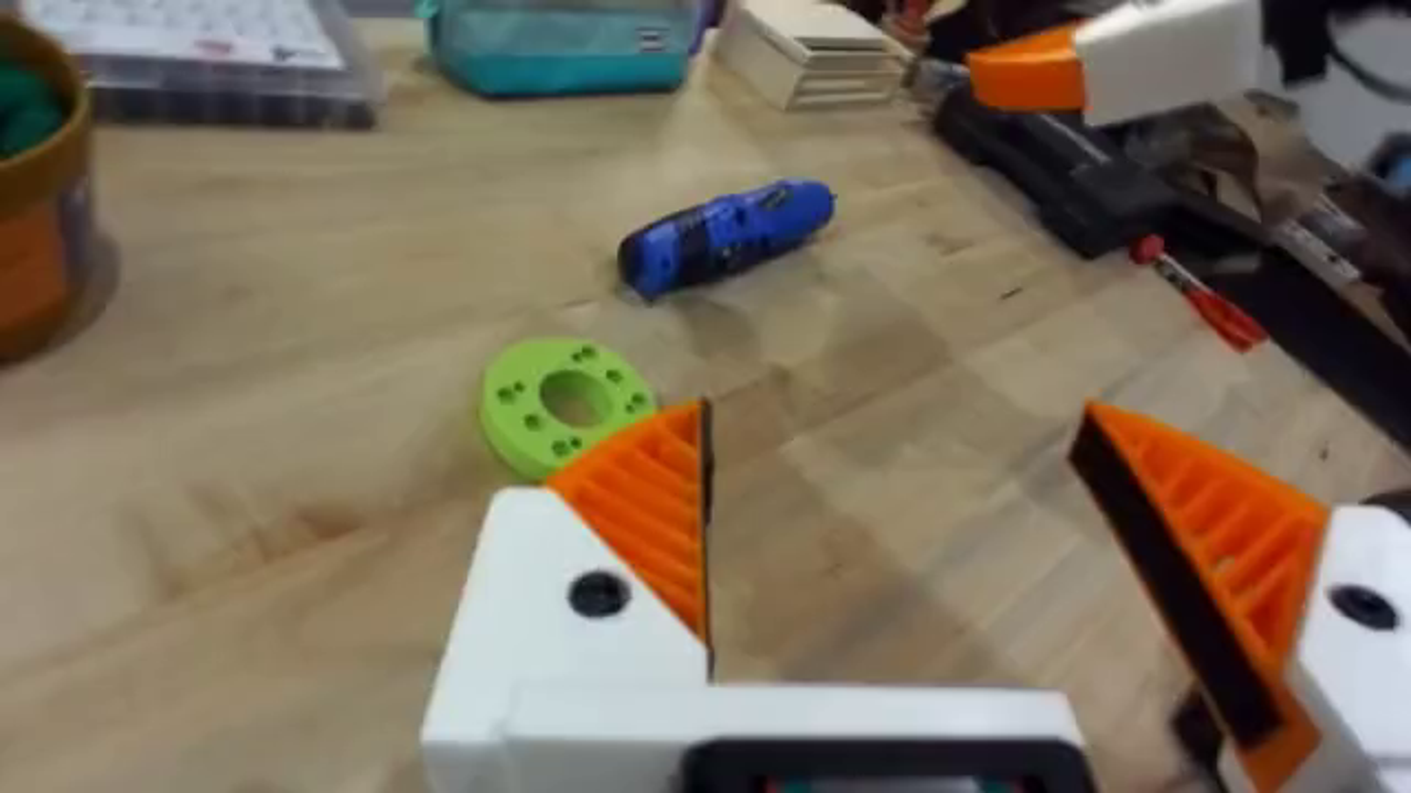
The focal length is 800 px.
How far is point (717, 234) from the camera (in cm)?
51.6
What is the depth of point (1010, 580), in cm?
46.7
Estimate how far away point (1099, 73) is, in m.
0.29
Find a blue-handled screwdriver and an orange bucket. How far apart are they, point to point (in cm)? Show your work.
Blue-handled screwdriver: at (728, 234), depth ≈ 52.1 cm
Orange bucket: at (34, 199), depth ≈ 27.9 cm
Difference in the image plane ≈ 25.4 cm
Depth difference = 52.1 - 27.9 = 24.2 cm
Total distance = sqrt(difference in the image plane^2 + depth difference^2) = sqrt(25.4^2 + 24.2^2) = 35.1 cm
